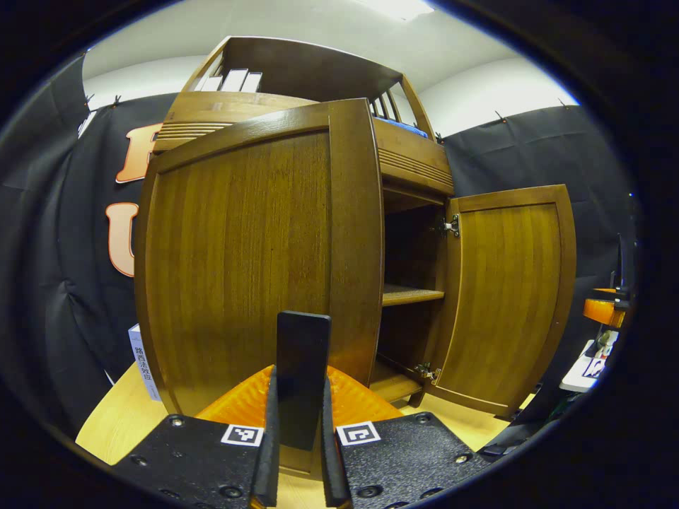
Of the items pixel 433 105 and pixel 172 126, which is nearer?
pixel 172 126

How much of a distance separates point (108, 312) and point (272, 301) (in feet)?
3.213

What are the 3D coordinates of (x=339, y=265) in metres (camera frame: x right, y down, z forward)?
(0.000, 0.009, 0.159)

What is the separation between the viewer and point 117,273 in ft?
1.827

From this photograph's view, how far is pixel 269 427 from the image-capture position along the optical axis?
0.063 m

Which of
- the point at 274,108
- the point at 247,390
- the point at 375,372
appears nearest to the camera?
the point at 247,390

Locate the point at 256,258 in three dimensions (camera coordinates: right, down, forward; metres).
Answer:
(-0.069, 0.004, 0.179)

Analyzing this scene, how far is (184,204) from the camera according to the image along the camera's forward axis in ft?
0.639

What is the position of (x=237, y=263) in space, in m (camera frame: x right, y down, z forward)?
(-0.088, 0.009, 0.181)

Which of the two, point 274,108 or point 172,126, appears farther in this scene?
point 274,108

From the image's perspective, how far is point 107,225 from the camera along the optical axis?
52.1 centimetres

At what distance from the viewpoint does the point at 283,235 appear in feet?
0.579

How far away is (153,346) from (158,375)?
0.199 feet

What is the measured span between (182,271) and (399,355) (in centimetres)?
58.5

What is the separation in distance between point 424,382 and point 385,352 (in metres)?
0.185

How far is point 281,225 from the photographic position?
17.7cm

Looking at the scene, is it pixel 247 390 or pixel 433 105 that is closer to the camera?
pixel 247 390

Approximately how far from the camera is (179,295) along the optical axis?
196 millimetres

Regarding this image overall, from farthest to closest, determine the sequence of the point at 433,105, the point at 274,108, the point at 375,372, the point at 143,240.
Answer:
the point at 433,105 > the point at 375,372 > the point at 274,108 > the point at 143,240

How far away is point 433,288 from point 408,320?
5.15 inches

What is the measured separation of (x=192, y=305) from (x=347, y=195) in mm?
193

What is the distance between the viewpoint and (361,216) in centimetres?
15.5

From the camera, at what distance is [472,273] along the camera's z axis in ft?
1.307
